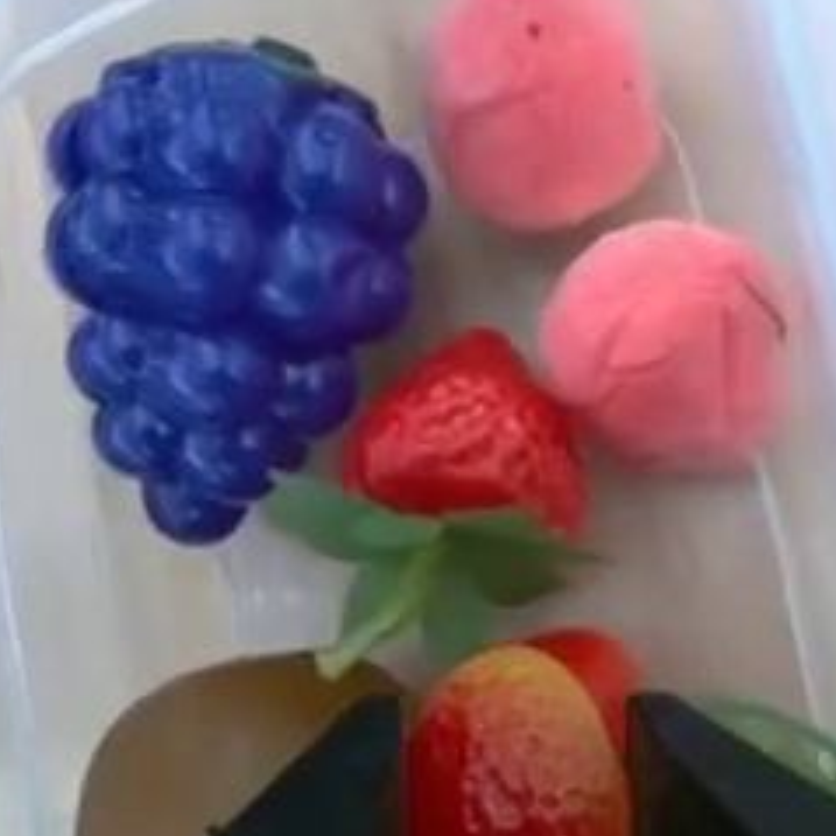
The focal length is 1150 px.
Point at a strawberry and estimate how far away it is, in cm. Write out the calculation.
Location: (463, 438)
Opposite edges: (353, 425), (495, 606)
Apparent size = sqrt((495 - 353)^2 + (606 - 425)^2) = 230 px
Actual size: about 2.9 cm
Depth = focal length * actual size / apparent size = 1150 * 2.9 / 230 = 14.5 cm
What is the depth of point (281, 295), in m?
0.134
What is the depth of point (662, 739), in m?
0.094
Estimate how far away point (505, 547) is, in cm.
14.0
